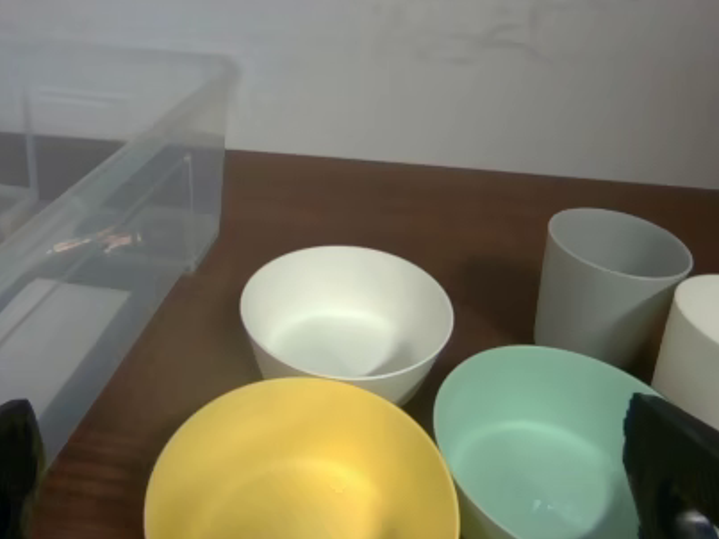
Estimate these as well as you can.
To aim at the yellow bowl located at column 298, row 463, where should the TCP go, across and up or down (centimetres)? left: 1.1 centimetres, down: 15.2 centimetres
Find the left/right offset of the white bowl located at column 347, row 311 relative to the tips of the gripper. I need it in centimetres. right: 1.6 centimetres
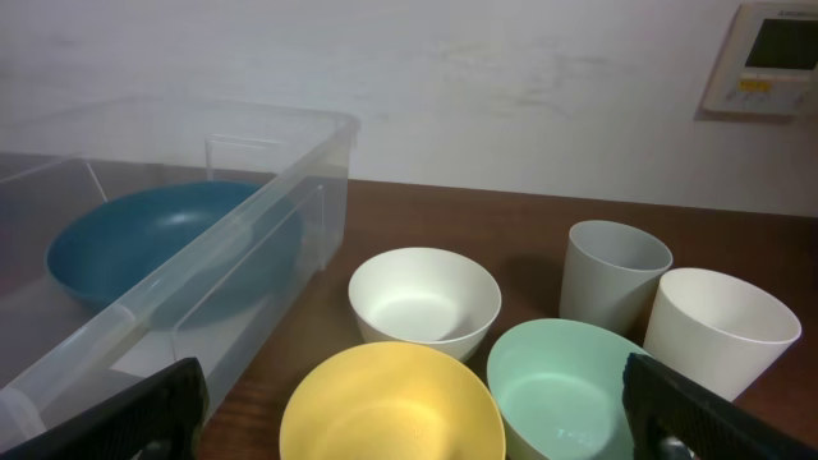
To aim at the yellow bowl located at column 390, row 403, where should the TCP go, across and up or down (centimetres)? left: 1.1 centimetres, down: 15.2 centimetres
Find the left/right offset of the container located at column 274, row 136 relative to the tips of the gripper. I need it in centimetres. left: 14.2 centimetres
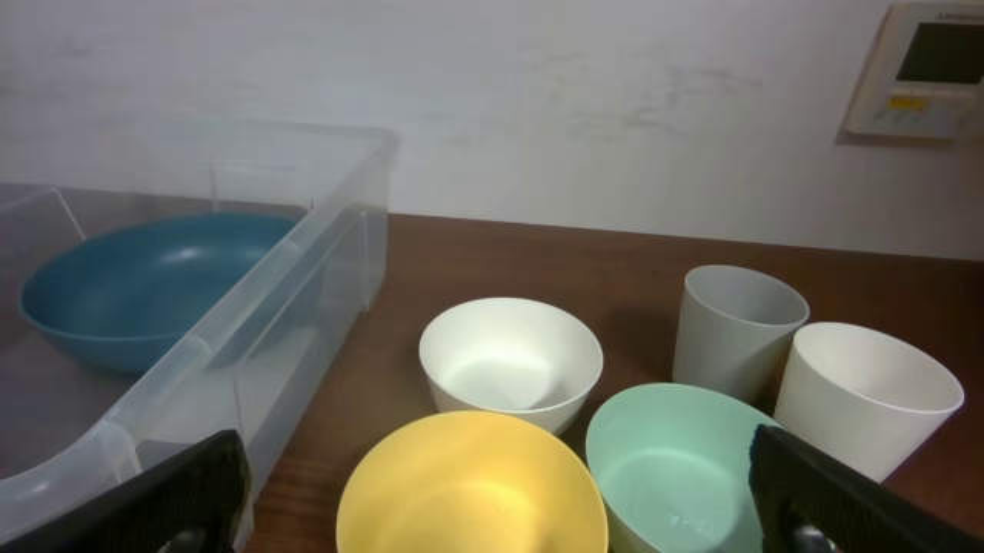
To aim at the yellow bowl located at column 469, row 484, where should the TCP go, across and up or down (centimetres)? left: 1.1 centimetres, down: 15.2 centimetres
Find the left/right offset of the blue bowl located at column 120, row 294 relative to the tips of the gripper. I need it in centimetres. left: 30.1 centimetres
